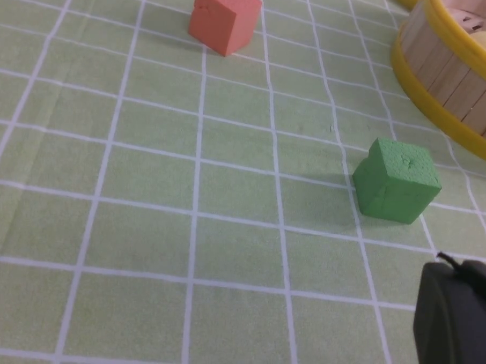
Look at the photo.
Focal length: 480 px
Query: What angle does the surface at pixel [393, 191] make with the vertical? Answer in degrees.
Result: 5°
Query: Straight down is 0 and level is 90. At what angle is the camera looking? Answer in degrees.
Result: 46°
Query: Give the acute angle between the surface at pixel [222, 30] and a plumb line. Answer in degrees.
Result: 1°
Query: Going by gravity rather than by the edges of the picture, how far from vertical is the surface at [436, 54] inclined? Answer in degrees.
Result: 3°
